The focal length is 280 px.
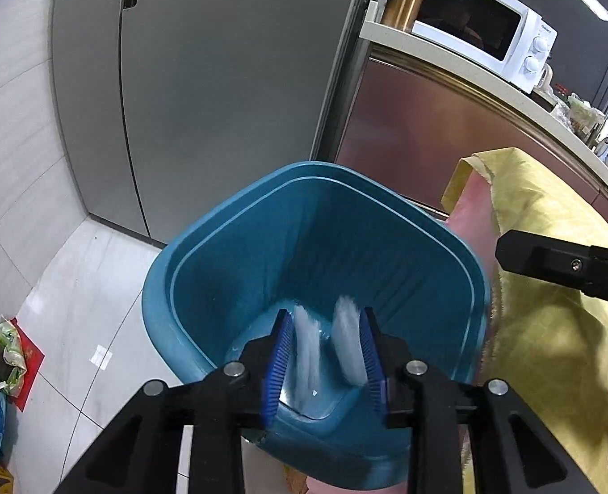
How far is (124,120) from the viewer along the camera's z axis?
0.567m

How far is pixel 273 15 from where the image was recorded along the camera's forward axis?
34.5 centimetres

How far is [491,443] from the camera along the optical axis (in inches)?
1.73

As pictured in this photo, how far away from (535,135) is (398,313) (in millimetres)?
544

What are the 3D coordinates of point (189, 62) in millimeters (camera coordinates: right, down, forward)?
(-241, -370, 434)

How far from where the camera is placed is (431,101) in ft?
1.524

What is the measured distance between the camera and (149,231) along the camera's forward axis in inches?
34.32

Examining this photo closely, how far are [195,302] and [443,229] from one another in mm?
200

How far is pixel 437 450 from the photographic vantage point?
4.3 centimetres

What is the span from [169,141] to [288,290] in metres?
0.508

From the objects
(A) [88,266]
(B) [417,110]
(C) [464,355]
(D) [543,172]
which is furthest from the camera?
(A) [88,266]

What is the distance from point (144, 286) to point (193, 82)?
51.1 cm

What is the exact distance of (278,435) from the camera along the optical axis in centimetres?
10.1

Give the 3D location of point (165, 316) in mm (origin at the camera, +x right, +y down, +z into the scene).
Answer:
(-71, 35, 126)

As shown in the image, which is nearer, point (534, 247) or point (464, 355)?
point (534, 247)

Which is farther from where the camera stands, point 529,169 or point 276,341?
point 529,169

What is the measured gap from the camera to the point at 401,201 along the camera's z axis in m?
0.218

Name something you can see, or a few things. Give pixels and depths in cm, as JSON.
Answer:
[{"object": "blue bin", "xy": [314, 280], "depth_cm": 31.8}]
